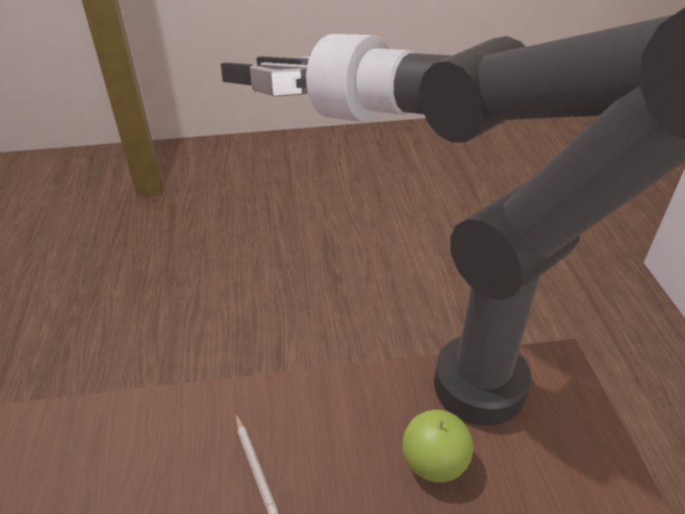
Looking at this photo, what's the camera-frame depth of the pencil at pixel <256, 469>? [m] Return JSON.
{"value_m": 0.55}
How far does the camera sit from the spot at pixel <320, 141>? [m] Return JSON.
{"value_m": 2.72}
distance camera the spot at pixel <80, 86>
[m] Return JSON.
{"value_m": 2.53}
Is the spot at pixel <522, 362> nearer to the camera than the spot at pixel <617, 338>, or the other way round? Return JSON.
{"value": "spot at pixel <522, 362>"}
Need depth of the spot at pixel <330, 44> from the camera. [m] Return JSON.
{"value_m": 0.58}
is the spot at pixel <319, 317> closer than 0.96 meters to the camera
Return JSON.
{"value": false}
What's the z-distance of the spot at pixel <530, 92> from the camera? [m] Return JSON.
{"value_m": 0.43}
